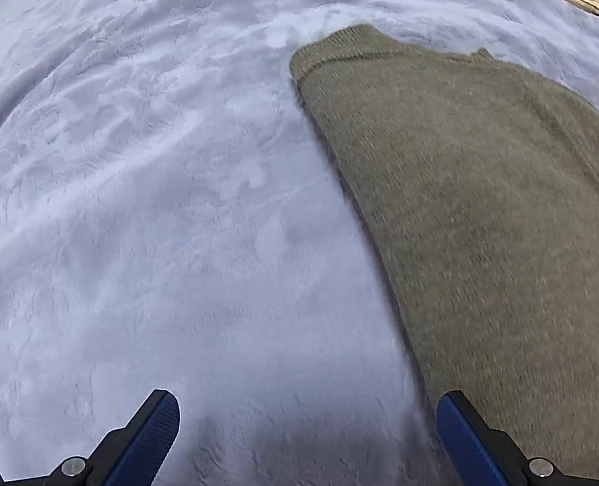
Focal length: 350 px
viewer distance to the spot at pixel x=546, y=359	11.1 cm
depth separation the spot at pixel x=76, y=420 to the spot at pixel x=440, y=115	3.5 cm
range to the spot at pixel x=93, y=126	20.9 cm
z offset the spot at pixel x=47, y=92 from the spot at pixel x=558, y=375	11.7 cm
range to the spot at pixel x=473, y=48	22.7 cm
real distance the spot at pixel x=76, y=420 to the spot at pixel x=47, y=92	26.0 cm
